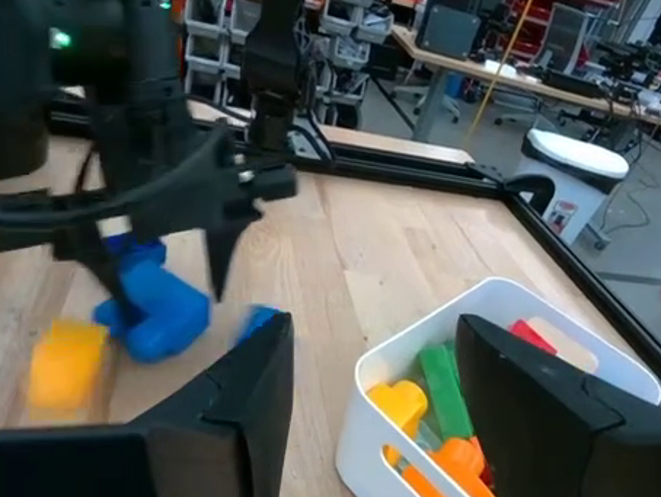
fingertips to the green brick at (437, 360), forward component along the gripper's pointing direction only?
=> 7.0 in.
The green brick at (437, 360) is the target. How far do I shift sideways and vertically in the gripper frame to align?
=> Go 2.3 in to the right and 4.9 in down.
